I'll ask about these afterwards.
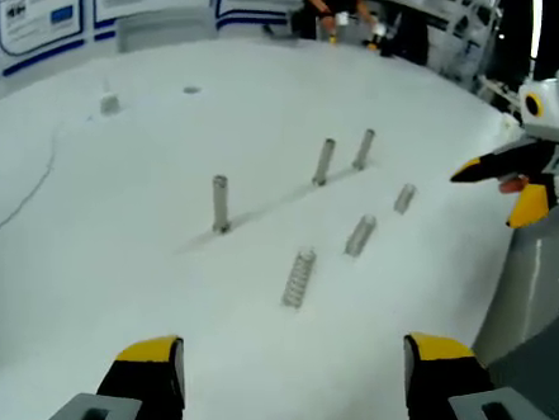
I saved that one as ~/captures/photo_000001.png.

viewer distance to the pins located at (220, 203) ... 21.7 cm
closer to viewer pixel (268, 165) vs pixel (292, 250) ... pixel (292, 250)
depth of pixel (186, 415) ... 12.9 cm
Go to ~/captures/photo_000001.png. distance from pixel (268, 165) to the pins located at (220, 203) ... 12.5 cm
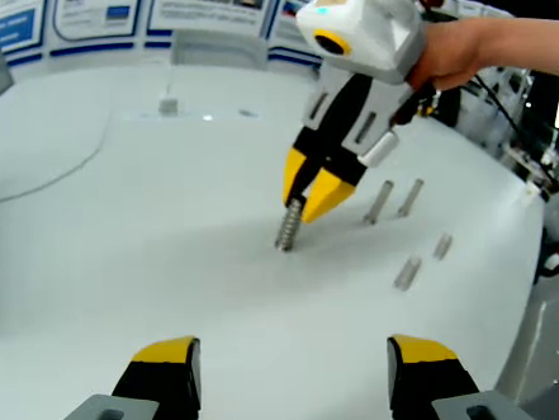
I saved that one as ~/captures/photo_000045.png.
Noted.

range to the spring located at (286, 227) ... 23.2 cm
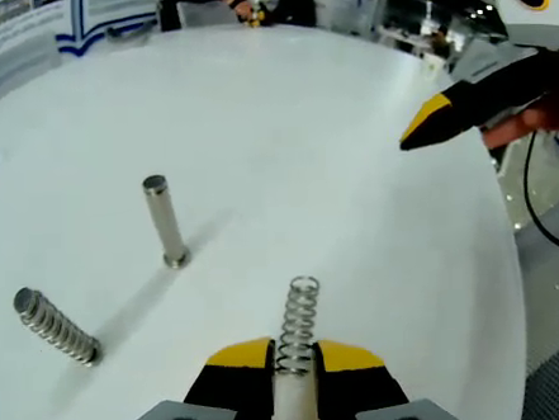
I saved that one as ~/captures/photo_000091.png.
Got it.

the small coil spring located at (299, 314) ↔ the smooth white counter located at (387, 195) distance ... 13.2 cm
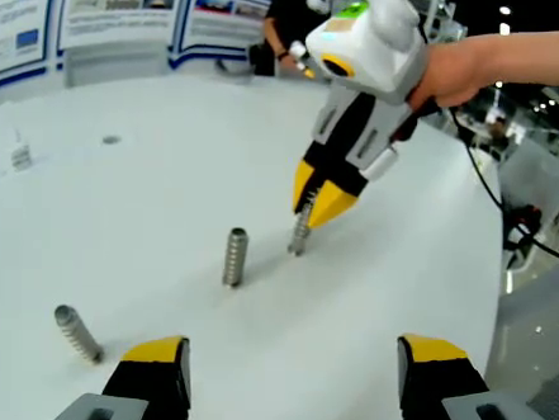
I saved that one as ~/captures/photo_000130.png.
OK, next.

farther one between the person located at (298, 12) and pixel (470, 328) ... the person located at (298, 12)
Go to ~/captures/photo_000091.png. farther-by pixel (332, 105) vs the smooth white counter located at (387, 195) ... 12.9 cm
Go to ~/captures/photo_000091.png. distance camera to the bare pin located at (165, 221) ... 11.9 cm
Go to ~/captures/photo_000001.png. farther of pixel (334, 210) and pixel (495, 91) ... pixel (495, 91)
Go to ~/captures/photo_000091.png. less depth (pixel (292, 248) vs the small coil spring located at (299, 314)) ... the small coil spring located at (299, 314)
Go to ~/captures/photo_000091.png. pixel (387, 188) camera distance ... 21.7 cm
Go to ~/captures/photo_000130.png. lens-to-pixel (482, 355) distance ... 18.8 cm
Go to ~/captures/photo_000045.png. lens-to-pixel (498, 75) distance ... 196.6 cm
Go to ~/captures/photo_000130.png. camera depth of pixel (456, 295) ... 25.8 cm
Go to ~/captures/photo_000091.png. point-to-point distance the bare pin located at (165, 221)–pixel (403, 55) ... 133.3 cm
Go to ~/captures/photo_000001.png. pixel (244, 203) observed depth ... 27.5 cm
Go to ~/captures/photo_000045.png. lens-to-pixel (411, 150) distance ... 64.8 cm
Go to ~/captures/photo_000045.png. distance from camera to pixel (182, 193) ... 27.6 cm
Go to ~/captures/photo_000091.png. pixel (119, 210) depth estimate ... 16.9 cm
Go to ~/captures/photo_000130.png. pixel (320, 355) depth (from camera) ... 18.1 cm
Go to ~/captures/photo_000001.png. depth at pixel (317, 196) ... 29.8 cm
